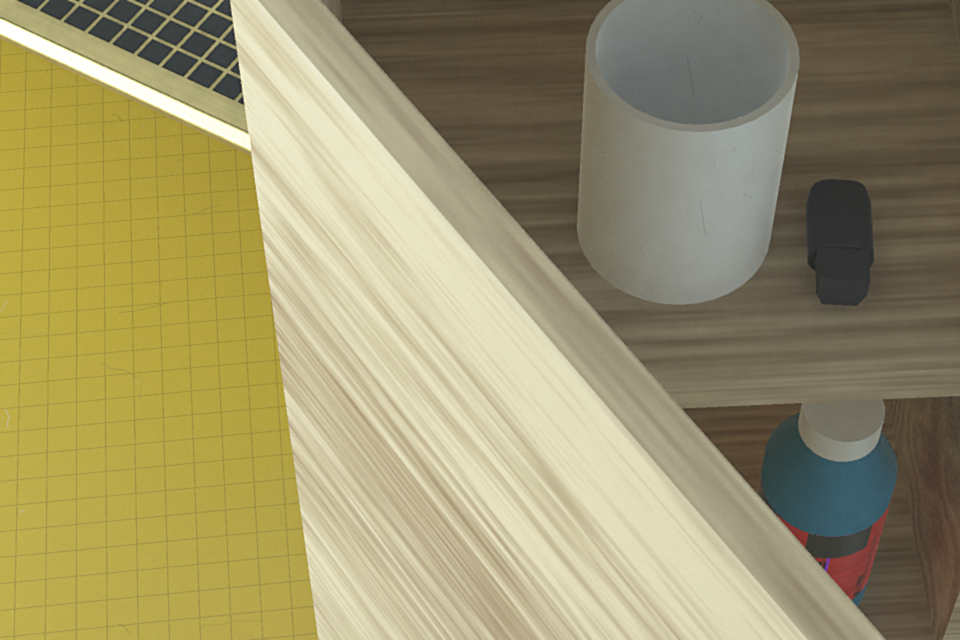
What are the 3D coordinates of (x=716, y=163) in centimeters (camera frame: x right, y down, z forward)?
(7.2, -4.8, 65.6)

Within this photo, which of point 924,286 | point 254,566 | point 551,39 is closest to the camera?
point 924,286

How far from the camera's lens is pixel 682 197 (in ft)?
2.194

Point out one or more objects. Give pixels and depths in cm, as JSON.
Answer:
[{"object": "plug", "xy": [840, 240], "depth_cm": 70.8}]

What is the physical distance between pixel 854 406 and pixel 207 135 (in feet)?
2.043

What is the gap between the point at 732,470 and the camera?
439 millimetres

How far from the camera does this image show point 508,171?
748 mm

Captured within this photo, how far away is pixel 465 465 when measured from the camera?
54.7 centimetres

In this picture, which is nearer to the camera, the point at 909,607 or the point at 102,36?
the point at 909,607

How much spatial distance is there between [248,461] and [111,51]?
1.026 ft

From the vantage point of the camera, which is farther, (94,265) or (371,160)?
(94,265)

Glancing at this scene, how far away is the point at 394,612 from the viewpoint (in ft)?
2.244

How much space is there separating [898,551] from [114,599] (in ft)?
1.426

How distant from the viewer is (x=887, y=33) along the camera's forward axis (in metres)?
0.786

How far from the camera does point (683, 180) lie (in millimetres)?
662

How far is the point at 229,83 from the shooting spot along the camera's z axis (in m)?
1.318

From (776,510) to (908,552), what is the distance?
0.101 metres

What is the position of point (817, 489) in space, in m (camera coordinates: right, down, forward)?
(0.125, 0.063, 0.793)
